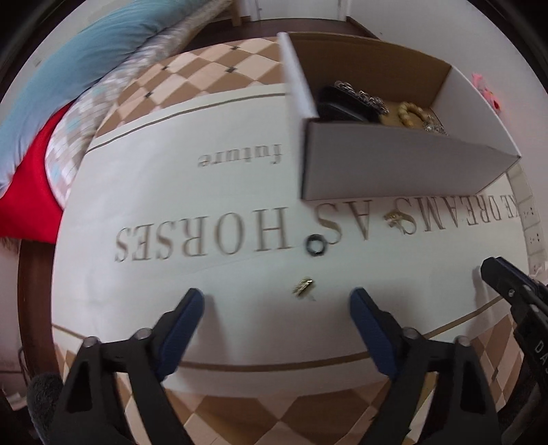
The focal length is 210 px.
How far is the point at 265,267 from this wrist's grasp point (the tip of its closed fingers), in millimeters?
15

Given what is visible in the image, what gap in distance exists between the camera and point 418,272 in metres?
0.119

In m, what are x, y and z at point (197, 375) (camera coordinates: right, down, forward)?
(-0.051, 0.095, 0.108)

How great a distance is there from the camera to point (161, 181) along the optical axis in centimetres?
15.4

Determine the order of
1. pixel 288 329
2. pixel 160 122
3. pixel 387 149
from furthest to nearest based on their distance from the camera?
pixel 160 122 > pixel 288 329 > pixel 387 149

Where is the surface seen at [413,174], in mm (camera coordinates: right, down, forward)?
(85, -36, 105)

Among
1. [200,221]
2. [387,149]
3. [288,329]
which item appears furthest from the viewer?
[200,221]

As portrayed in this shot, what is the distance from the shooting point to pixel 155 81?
21.7 centimetres

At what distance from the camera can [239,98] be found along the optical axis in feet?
0.588

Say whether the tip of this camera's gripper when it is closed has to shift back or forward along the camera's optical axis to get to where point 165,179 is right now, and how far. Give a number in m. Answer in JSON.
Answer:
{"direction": "forward", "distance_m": 0.024}

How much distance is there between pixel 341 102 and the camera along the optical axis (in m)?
0.155

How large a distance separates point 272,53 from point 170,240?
0.270m

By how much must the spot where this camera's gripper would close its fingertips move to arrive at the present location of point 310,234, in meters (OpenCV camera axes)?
(0.023, -0.033, 0.002)

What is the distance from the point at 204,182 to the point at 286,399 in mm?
162

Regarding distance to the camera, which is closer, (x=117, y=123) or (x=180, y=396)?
(x=180, y=396)

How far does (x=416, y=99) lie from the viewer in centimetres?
15.7

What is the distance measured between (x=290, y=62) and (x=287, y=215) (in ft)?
0.318

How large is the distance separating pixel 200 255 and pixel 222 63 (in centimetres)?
25.7

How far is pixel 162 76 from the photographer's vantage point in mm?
220

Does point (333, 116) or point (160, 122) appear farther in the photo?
point (160, 122)

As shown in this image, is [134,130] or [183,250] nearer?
[183,250]

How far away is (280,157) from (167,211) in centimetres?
9.5

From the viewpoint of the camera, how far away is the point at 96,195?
0.160 meters

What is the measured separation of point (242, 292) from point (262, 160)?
0.096 metres

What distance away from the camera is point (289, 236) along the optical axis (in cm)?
13.3

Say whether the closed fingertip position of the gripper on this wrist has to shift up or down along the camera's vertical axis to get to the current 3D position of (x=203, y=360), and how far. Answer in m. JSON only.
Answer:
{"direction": "down", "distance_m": 0.048}

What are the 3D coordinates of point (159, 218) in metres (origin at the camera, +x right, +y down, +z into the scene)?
(-0.089, -0.011, 0.144)
